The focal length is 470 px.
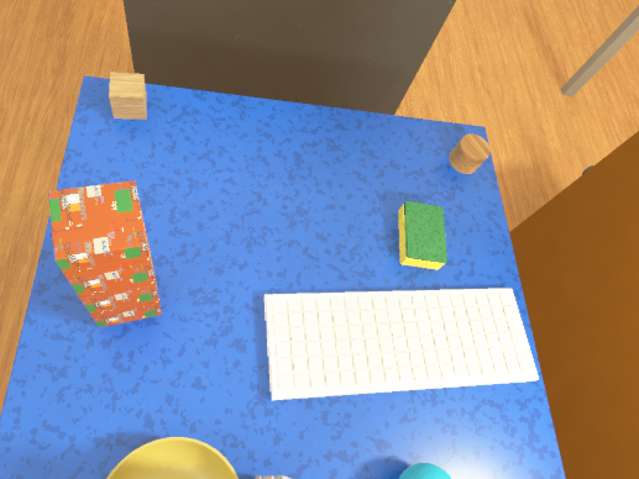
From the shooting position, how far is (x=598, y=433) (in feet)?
2.996

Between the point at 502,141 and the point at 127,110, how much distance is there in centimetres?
183.6

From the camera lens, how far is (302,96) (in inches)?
49.00

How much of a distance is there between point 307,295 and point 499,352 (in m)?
0.268

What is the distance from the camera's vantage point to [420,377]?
1.945 feet

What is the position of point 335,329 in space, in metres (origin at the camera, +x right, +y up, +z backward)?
(0.020, -0.113, -0.595)

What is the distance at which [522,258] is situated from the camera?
1180 mm

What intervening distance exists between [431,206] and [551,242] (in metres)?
0.525

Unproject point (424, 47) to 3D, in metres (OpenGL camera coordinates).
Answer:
(0.243, 0.445, -1.122)

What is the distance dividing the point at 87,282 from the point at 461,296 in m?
0.474

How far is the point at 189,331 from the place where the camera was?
568mm

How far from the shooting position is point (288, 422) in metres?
0.547

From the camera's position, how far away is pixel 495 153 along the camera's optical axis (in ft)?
6.859

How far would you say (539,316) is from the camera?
1102mm

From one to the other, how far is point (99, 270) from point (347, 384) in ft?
1.029

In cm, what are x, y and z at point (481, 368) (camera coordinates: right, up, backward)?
(21.0, -16.8, -61.9)

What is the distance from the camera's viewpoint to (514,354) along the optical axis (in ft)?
2.091
